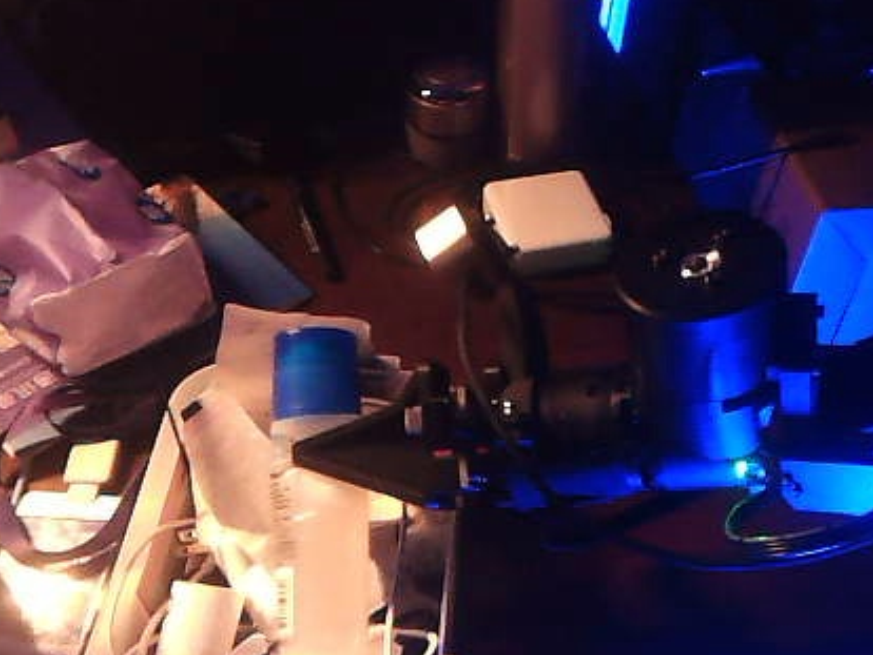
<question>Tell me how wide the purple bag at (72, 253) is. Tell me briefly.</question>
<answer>Just about 0.113 m.</answer>
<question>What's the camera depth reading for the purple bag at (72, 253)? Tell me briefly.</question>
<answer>Close to 0.541 m.</answer>
